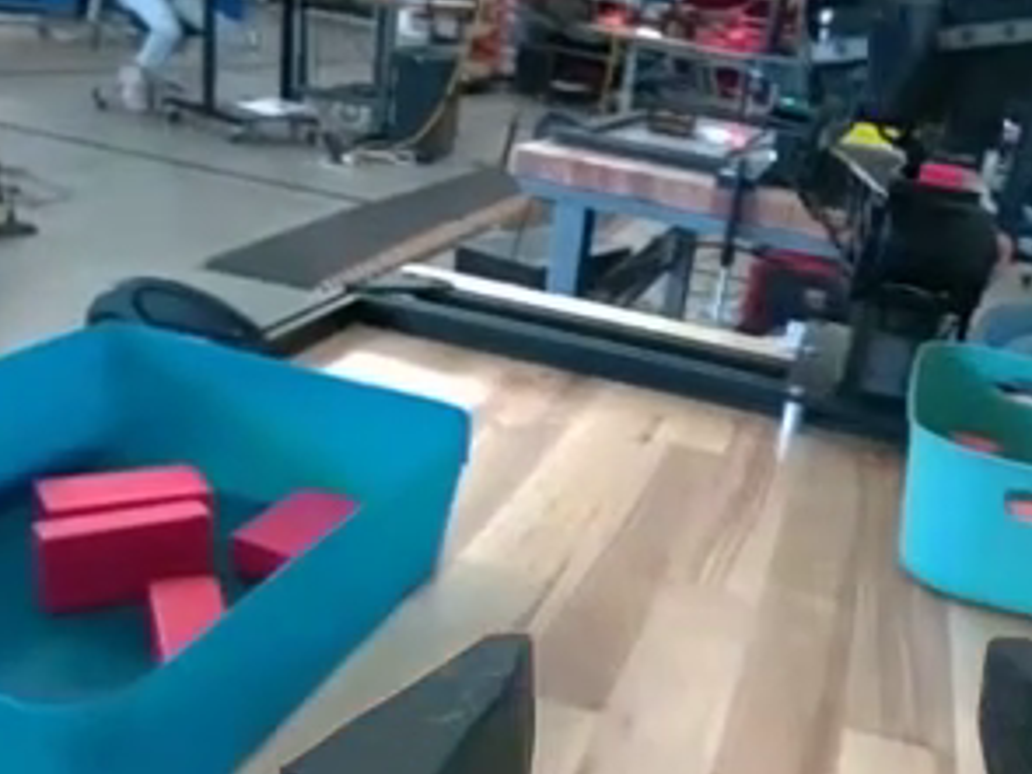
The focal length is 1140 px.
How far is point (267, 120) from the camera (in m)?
5.552
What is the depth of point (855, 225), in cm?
71.5
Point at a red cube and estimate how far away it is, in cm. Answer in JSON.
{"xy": [183, 597], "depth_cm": 40.4}
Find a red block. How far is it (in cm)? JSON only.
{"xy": [113, 551], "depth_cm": 41.3}
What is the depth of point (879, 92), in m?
0.562
